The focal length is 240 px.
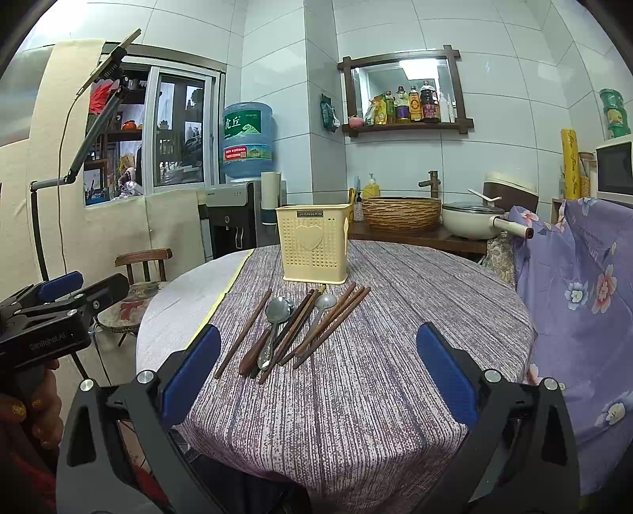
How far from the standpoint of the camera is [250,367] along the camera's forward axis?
24.3 cm

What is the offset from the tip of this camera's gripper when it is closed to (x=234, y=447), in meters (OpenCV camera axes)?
(-0.070, 0.122, 0.016)

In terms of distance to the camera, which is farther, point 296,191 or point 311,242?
point 296,191

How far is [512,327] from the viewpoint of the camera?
264 millimetres

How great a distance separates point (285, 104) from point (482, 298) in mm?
1227

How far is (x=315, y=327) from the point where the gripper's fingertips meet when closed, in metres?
0.211

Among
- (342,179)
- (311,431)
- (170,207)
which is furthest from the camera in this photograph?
(342,179)

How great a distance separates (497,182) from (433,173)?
35.1cm

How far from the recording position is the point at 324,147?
1204mm

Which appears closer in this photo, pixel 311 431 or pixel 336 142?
pixel 311 431

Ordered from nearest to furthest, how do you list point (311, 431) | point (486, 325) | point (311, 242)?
point (311, 431) → point (486, 325) → point (311, 242)

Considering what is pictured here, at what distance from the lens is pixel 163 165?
0.990 metres

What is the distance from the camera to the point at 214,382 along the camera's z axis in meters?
0.221

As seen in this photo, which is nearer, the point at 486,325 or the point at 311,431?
the point at 311,431

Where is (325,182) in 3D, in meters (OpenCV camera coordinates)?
(0.040, -0.385, 1.241)

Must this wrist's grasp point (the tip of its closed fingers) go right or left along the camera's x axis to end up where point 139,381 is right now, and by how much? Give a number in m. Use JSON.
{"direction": "left", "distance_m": 0.061}

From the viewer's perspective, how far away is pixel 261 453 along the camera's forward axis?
14.0 centimetres

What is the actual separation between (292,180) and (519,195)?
1.110m

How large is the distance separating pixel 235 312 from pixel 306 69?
120.7 cm

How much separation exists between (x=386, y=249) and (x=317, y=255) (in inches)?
13.27

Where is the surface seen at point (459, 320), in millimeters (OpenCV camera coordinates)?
(214, 99, 313)

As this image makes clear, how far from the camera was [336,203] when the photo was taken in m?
1.360

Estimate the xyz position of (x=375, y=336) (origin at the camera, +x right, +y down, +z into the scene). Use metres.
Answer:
(0.077, 0.108, 0.306)

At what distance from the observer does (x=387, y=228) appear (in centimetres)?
100.8

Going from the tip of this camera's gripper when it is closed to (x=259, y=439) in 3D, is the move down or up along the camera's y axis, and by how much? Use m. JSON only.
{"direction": "down", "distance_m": 0.115}

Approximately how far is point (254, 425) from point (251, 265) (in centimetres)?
48.6

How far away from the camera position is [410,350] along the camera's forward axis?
0.872ft
